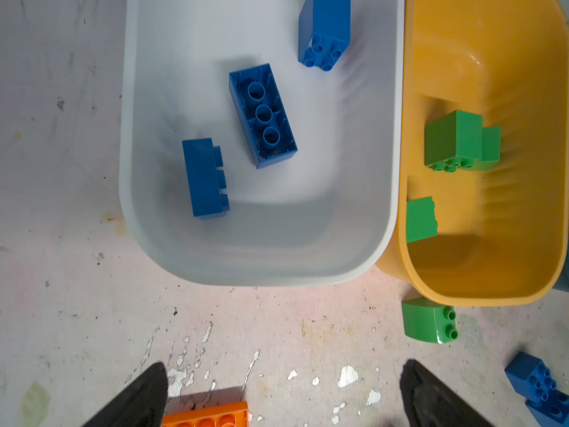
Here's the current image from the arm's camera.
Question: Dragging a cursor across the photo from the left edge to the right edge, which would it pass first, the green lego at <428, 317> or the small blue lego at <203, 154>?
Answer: the small blue lego

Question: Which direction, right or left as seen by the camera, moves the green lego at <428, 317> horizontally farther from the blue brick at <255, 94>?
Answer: right

